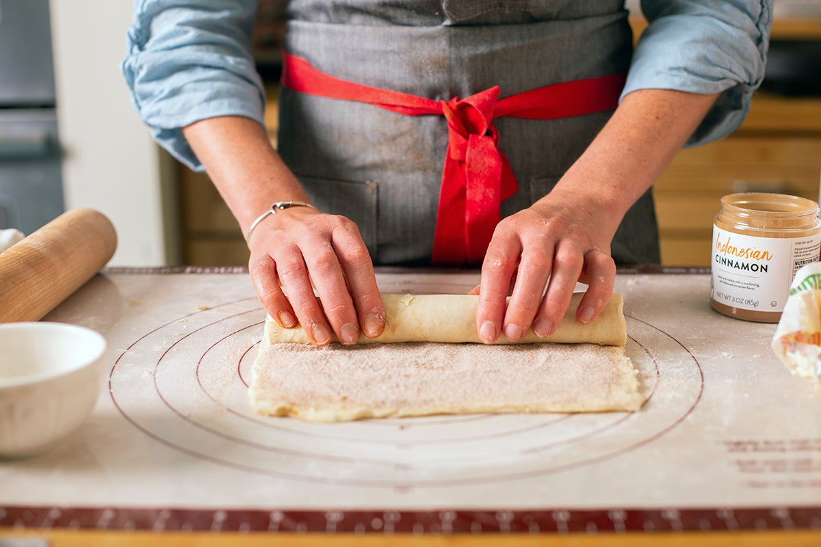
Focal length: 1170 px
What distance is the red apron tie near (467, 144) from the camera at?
Looks like 38 in.
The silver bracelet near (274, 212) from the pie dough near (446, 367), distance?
Roughly 8 in in a straight line.
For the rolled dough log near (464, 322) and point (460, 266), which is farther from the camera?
Point (460, 266) is the more distant one.
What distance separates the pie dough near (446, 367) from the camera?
That's 31 in.
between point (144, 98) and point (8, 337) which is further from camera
Point (144, 98) is more distant.
